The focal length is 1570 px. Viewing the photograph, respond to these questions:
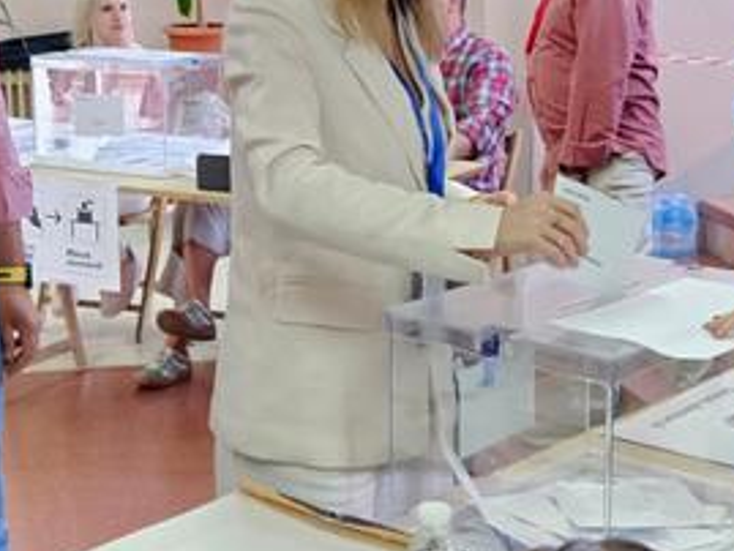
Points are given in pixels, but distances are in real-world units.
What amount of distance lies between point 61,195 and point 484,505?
2596mm

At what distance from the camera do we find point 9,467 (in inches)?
163

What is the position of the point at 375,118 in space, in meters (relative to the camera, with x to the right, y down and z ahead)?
(0.01, -0.19, 1.86)

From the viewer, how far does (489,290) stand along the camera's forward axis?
189 cm

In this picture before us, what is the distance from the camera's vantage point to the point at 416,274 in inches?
75.3

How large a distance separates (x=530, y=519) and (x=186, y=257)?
3.22 meters

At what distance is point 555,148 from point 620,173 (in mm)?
232

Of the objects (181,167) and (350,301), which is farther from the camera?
(181,167)

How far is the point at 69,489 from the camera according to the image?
3976mm

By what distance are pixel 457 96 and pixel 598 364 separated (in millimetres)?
2696

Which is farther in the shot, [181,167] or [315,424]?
[181,167]

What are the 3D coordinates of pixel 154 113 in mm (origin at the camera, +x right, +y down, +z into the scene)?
(-642, -492, 4735)

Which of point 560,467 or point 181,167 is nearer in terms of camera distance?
point 560,467

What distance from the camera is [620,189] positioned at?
4438mm

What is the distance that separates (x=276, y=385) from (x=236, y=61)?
39 centimetres

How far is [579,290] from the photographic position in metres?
1.87

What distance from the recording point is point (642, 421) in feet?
6.35

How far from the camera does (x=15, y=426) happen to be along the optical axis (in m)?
4.44

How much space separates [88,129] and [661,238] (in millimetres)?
2155

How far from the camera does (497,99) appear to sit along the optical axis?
14.2ft

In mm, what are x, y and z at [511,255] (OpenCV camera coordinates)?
(166, -24, 1800)
